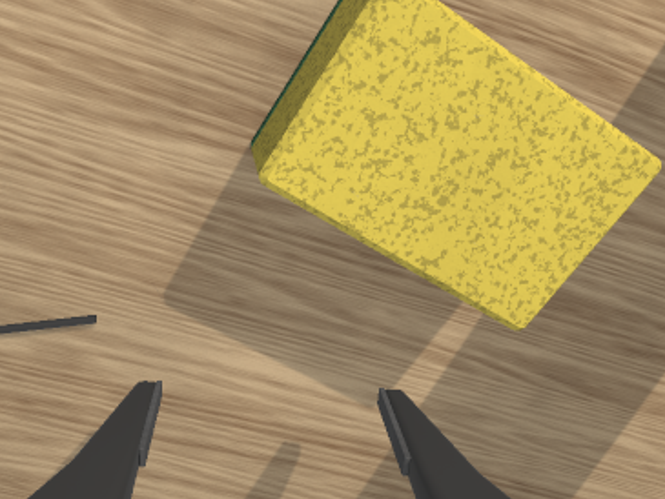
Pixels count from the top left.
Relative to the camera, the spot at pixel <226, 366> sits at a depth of 20 cm.
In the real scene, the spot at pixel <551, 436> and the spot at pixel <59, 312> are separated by 19 cm, point to point.
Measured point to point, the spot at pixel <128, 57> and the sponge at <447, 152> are 9 cm apart.
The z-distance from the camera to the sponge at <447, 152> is 14 cm.
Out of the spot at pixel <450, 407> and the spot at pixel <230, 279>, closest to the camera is the spot at pixel <230, 279>.
